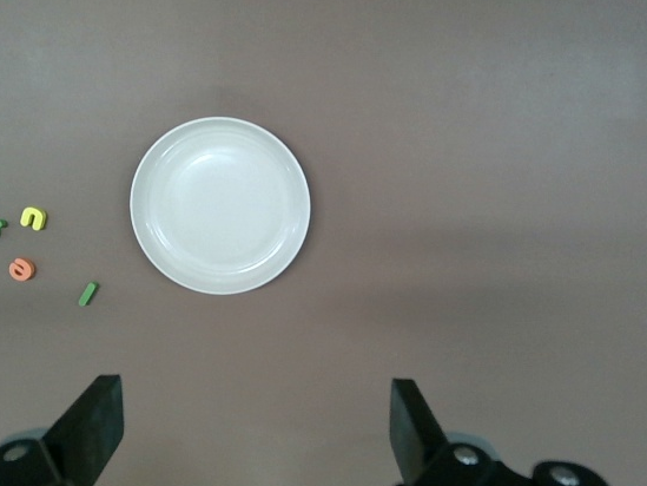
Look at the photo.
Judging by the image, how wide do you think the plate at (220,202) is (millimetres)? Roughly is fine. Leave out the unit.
197
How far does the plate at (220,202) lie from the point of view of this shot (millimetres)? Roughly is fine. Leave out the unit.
525
